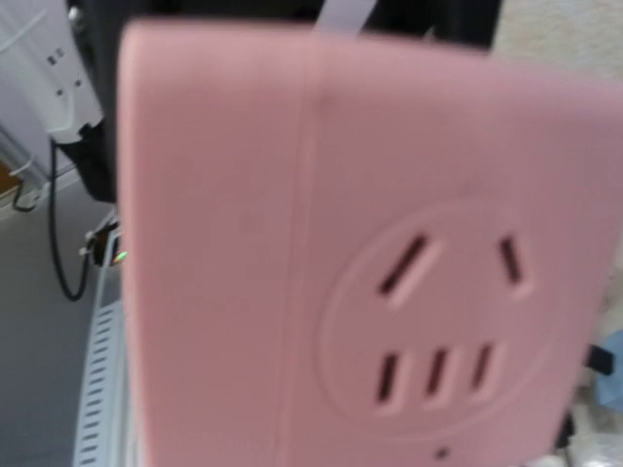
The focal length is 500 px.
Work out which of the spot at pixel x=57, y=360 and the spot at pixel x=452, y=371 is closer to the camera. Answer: The spot at pixel x=452, y=371.
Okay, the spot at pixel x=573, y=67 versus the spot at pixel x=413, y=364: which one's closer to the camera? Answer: The spot at pixel x=413, y=364.
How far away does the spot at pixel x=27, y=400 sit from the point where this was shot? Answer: Around 44.9 centimetres.
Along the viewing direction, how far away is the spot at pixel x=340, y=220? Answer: Around 4.5 centimetres.
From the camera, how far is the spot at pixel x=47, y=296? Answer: Around 54.3 centimetres.
